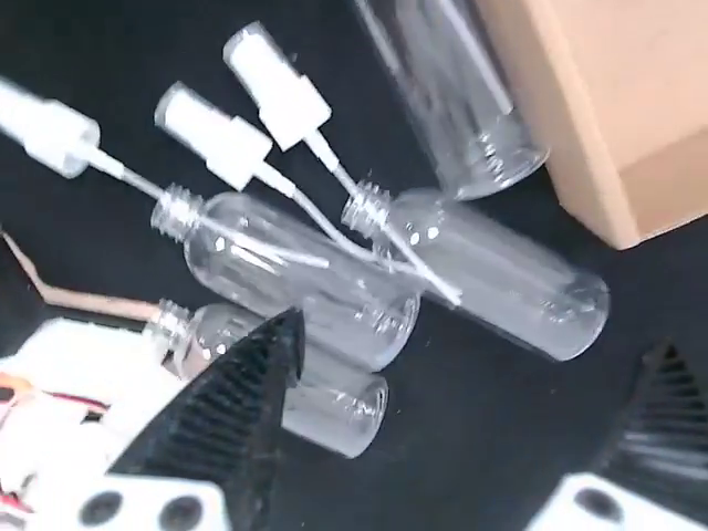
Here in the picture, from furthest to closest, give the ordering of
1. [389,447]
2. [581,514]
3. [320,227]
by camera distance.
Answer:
[389,447], [320,227], [581,514]

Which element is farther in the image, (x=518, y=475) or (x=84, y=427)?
(x=518, y=475)

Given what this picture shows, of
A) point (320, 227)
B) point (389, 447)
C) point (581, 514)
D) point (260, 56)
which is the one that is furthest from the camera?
point (389, 447)

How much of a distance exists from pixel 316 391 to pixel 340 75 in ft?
0.45

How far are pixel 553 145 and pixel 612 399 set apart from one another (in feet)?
0.49

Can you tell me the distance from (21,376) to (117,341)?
0.04 meters

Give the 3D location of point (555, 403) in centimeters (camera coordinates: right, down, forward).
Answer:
(10.7, 7.3, 25.8)

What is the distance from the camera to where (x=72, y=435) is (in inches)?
8.98

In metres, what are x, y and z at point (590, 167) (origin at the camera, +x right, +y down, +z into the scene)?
(0.076, -0.029, 0.157)

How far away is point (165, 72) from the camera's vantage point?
0.640 ft

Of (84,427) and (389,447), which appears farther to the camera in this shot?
(389,447)

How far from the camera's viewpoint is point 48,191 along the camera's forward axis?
0.695 ft

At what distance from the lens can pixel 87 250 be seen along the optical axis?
0.22 metres

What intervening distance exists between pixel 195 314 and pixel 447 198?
0.12 meters

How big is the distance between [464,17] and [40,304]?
219 mm

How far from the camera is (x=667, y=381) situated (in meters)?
0.10

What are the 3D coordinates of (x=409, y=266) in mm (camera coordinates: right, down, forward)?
(26, 3, 208)

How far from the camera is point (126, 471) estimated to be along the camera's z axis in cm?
8.1

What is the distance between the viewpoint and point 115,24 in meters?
0.19

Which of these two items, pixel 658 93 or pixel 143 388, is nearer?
pixel 658 93

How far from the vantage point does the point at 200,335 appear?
22.3cm

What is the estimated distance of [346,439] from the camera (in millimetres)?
240

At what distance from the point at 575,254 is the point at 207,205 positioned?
0.16m
